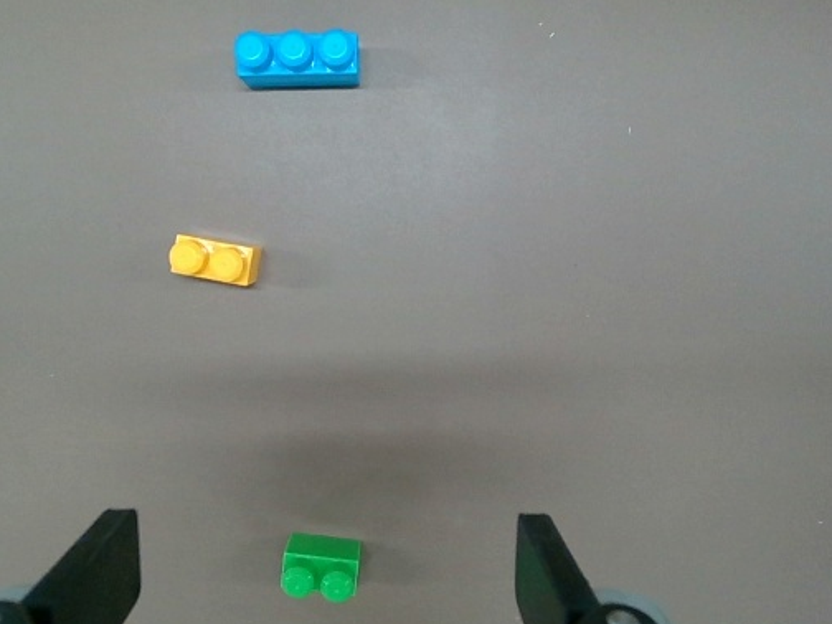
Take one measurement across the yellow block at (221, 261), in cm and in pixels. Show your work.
Physical size ~ 6.7 cm
Edge pixels: (171, 253), (257, 267)
Size in the image = sqrt((257 - 171)**2 + (267 - 253)**2) = 87 px
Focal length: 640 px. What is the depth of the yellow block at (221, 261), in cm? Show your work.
Distance = focal length * physical size / size in the image = 640 * 6.7 / 87 = 49.3 cm
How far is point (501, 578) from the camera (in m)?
0.564
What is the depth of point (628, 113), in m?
0.530
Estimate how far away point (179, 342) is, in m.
0.551
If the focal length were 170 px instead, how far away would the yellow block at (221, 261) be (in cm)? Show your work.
Distance = focal length * physical size / size in the image = 170 * 6.7 / 87 = 13.1 cm
